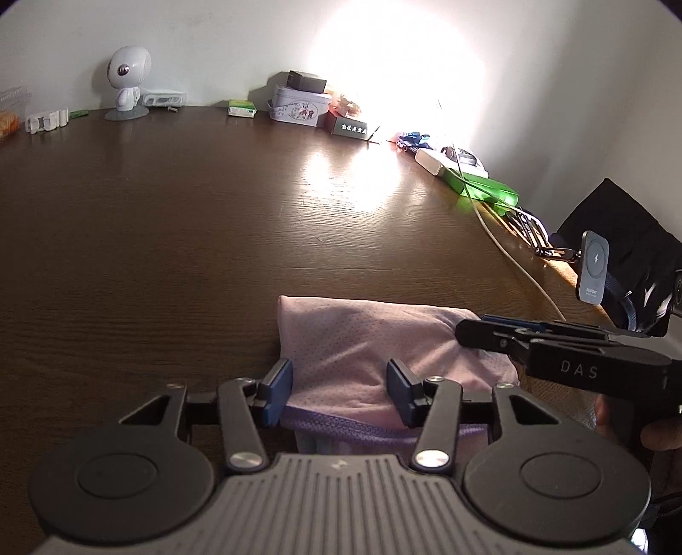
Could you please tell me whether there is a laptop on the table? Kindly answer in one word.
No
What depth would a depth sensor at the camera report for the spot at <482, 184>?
19.6 inches
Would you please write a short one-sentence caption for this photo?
Black robotic grippers handle a folded pink cloth on a dark wooden table.
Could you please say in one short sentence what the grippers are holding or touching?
The grippers are touching a folded pink cloth with a purple edge.
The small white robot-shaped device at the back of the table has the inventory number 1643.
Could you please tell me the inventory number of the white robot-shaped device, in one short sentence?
Its inventory number is 1643.
